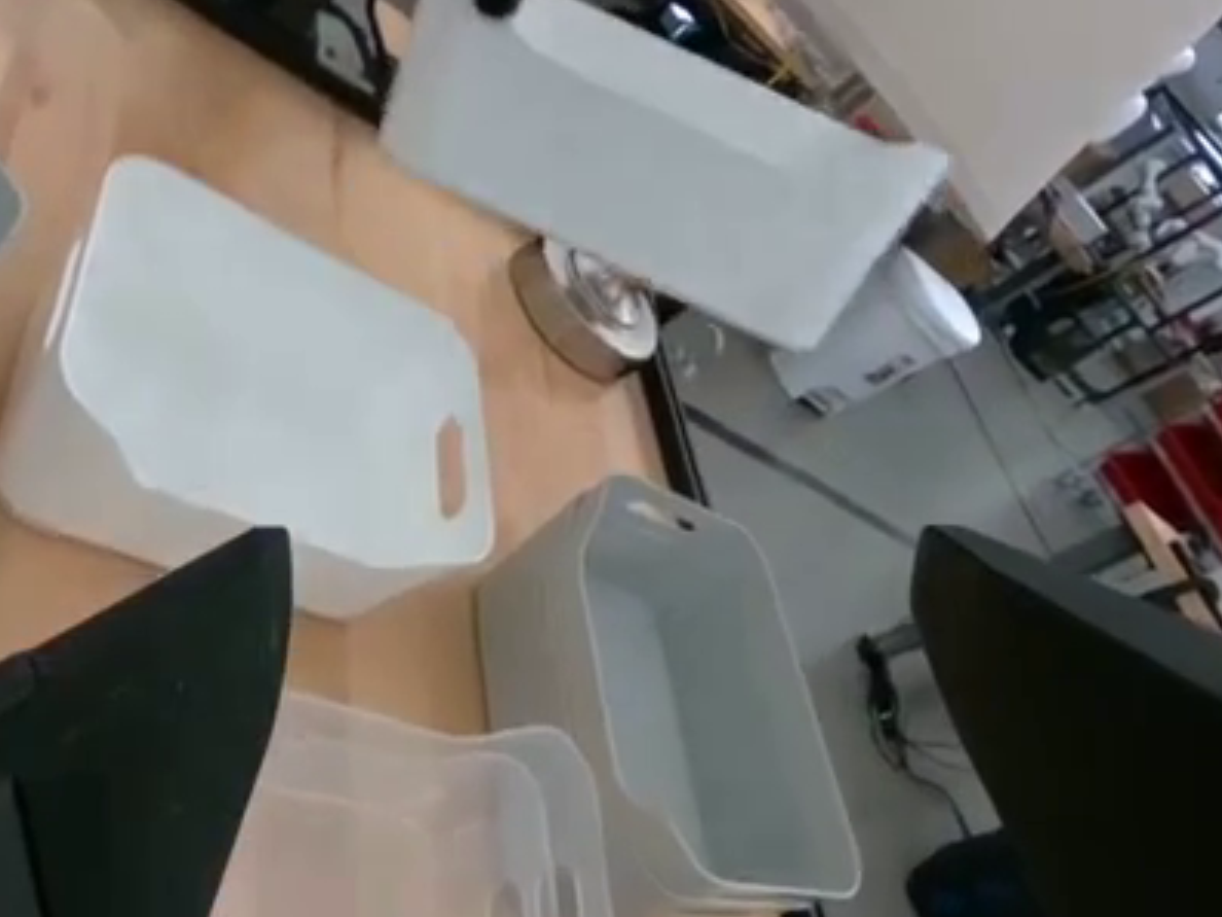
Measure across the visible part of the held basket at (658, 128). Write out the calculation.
True span: about 17.6 cm
Edges: (411, 40), (876, 258)
Span in pixels = sqrt((876 - 411)^2 + (258 - 40)^2) = 514 px
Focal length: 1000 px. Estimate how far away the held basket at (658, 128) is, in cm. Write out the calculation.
Distance = focal length * true span / span in pixels = 1000 * 17.6 / 514 = 34.2 cm
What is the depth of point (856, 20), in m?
0.53
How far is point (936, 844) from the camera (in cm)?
245.7
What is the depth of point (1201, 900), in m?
0.07
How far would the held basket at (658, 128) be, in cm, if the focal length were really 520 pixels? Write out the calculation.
Distance = focal length * true span / span in pixels = 520 * 17.6 / 514 = 17.8 cm
